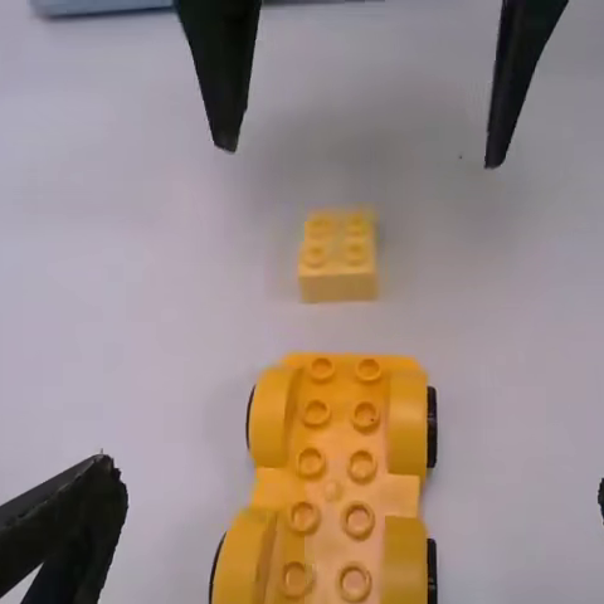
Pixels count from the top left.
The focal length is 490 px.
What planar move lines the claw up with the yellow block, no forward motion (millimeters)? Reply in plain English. 7 millimeters to the left and 1 millimeter up.
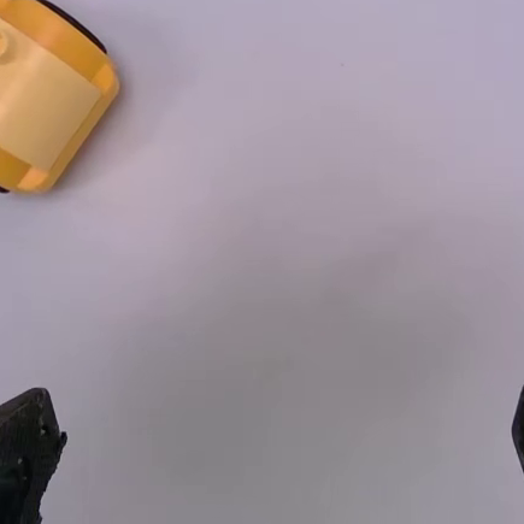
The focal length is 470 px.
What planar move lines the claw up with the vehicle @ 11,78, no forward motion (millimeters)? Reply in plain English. 80 millimeters to the left and 56 millimeters up.
